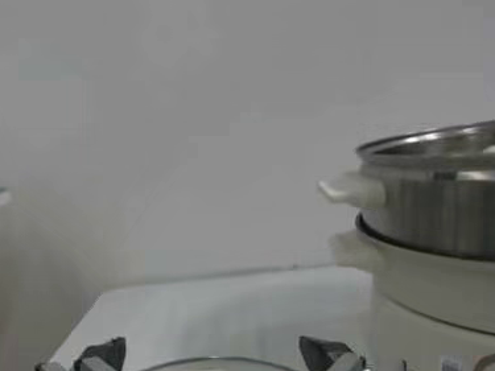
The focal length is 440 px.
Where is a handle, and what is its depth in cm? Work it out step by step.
Pixel: (353, 189)
Edges: (320, 190), (384, 190)
Apparent size = 384 - 320 = 64 px
Real size ≈ 5.5 cm
Depth = focal length × real size / apparent size = 440 × 5.5 / 64 = 37.8 cm
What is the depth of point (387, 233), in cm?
37.1
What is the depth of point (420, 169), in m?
0.321
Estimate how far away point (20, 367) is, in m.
0.880
